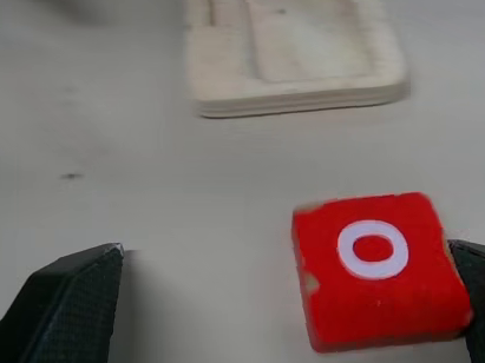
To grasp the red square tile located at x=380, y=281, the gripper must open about 2.9 cm.
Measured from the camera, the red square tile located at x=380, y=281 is 8.9 cm away.
